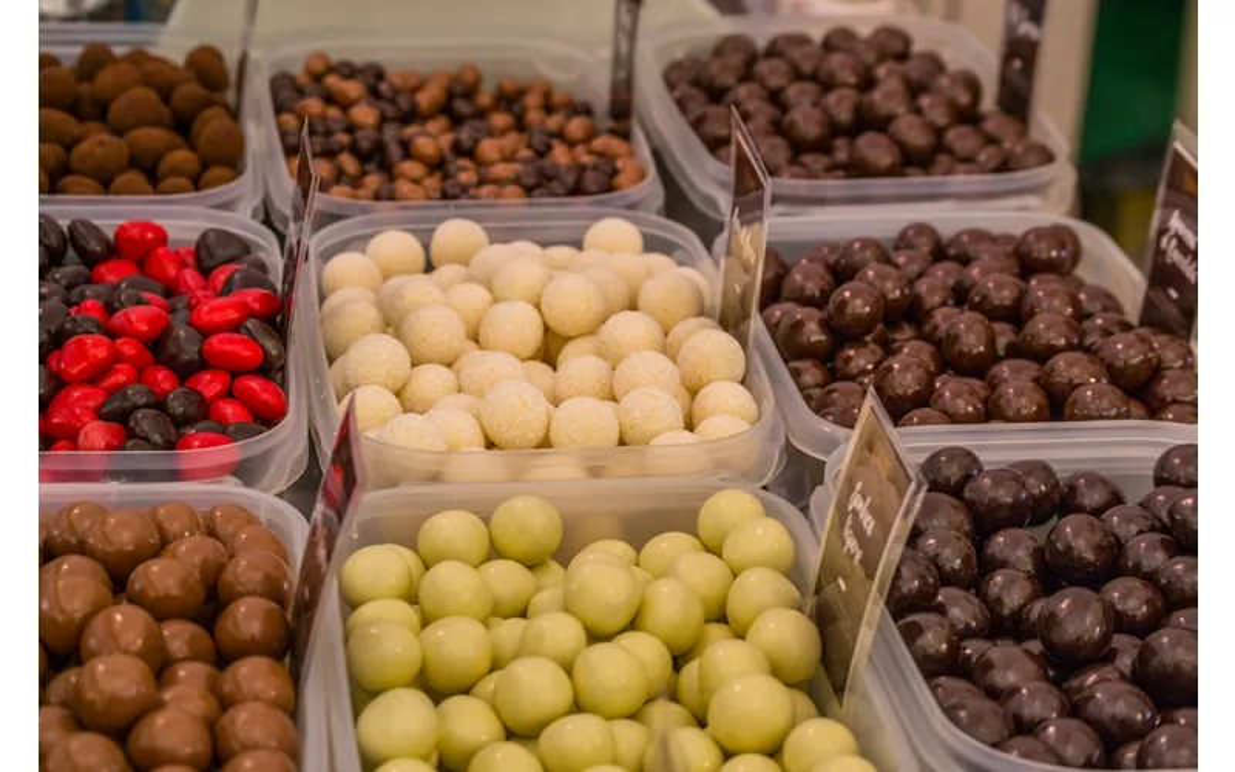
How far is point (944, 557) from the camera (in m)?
0.795
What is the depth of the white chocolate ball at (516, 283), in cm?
94.4
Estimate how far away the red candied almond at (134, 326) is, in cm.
88.6
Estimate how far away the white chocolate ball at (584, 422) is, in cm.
85.9
